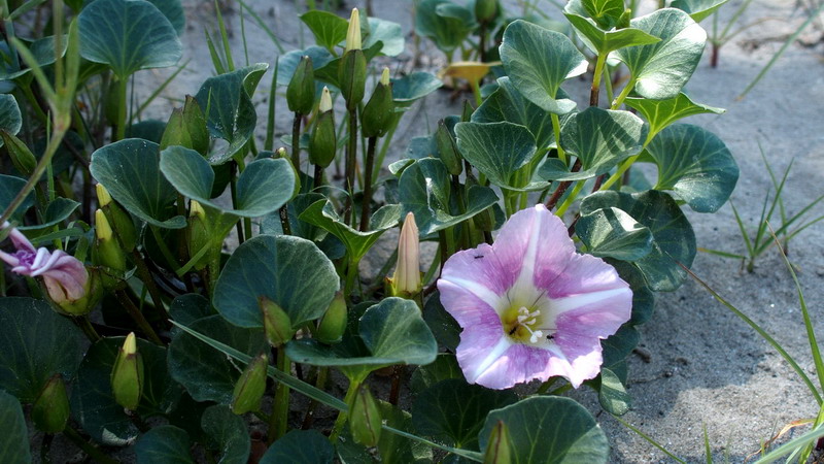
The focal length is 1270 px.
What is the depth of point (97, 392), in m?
0.323
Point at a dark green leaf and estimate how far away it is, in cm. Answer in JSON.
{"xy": [250, 183], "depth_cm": 30.6}
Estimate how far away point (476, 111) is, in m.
0.357
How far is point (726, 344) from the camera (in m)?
0.384
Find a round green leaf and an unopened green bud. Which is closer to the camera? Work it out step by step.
Round green leaf: at (378, 340), depth ≈ 30.0 cm
Unopened green bud: at (323, 134), depth ≈ 34.2 cm
Compare the depths: 30.0 < 34.2
Answer: round green leaf
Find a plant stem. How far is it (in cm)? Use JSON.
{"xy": [368, 184], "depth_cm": 36.0}
